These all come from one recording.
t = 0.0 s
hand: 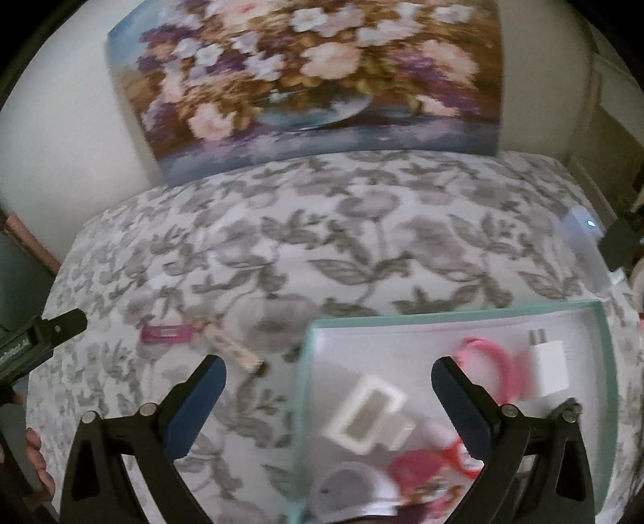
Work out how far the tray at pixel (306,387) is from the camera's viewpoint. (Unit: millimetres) 160
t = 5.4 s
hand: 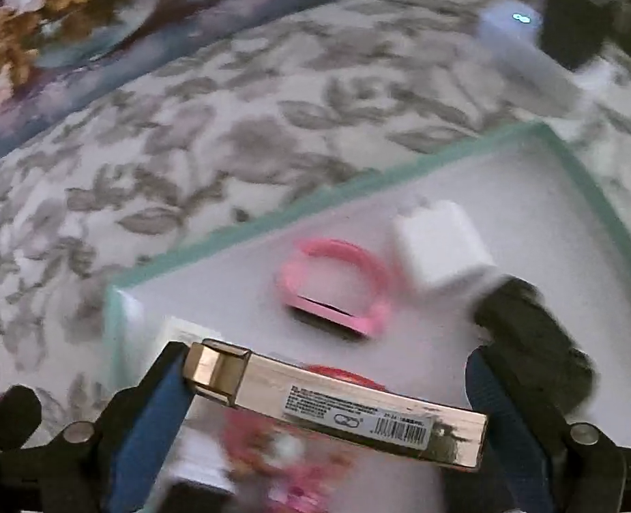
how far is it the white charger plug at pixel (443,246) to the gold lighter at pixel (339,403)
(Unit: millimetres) 127
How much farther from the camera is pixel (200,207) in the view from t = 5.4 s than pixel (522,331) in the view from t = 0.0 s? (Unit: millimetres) 126
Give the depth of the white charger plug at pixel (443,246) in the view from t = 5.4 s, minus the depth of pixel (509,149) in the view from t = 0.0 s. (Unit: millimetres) -102
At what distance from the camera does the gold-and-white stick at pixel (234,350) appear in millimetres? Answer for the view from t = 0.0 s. 190
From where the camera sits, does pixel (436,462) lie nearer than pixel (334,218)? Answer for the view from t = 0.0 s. Yes
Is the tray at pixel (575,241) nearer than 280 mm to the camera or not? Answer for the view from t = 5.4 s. Yes
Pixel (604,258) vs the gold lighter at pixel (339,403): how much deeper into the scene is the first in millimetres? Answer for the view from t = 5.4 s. 103
